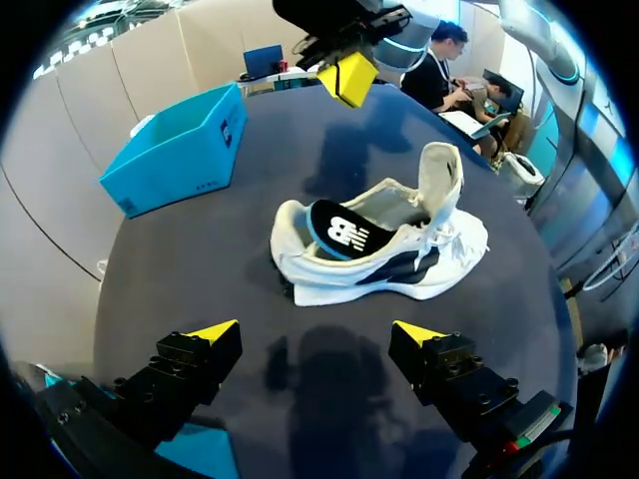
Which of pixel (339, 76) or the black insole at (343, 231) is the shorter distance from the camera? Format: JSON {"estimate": "pixel (339, 76)"}
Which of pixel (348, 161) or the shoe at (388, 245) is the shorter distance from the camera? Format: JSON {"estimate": "shoe at (388, 245)"}
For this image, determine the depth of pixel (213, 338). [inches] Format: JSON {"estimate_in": 2.9}
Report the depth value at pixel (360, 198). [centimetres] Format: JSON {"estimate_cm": 21.3}
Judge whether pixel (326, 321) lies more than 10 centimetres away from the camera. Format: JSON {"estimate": true}
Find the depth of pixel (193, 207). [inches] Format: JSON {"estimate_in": 14.2}
